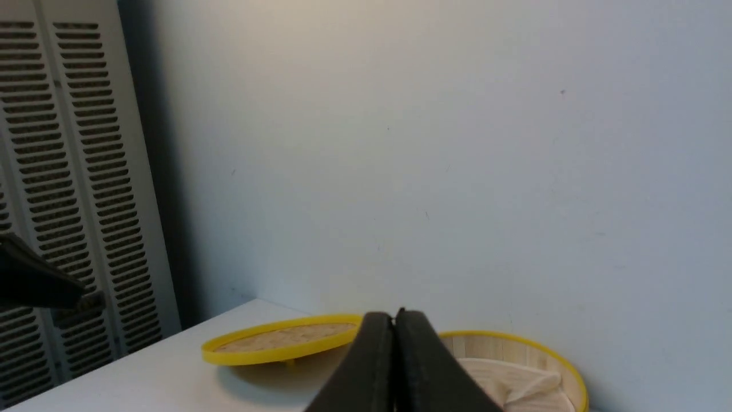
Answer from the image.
(1) what depth is the spot at x=451, y=224 at
Tell me briefly.
Solution: Its depth is about 73.3 cm.
(2) Please tell me the depth of the spot at x=359, y=186 as seen from the camera. Tell me briefly.
Solution: About 82.7 cm.
(3) Depth to the spot at x=376, y=141, please. Tell me briefly.
Solution: Depth: 77.9 cm.
(4) I'd like to know which is nearer the camera: the spot at x=44, y=373 or the spot at x=475, y=302. Tell me briefly.
Solution: Pretty sure it's the spot at x=475, y=302.
(5) I'd like the distance from the camera to the spot at x=242, y=246. Tell me briefly.
Solution: Roughly 109.4 cm from the viewpoint.
(6) Distance of the spot at x=396, y=98 from the lens? Tell me briefly.
Solution: That's 73.4 cm.
